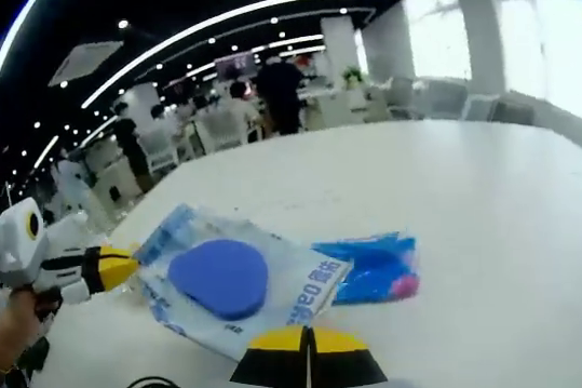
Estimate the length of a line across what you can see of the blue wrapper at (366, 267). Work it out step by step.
Actual span ≈ 7.8 cm
Edges: (363, 239), (371, 303)
Apparent span = √((371 − 363)² + (303 − 239)²) = 64 px
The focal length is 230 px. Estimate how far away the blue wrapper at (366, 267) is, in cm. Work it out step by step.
Depth = focal length × actual span / apparent span = 230 × 7.8 / 64 = 28.0 cm
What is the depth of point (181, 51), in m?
3.406
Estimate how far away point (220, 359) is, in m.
0.216
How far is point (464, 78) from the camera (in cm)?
195.2
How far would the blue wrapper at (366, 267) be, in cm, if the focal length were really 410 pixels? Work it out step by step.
Depth = focal length × actual span / apparent span = 410 × 7.8 / 64 = 50.0 cm
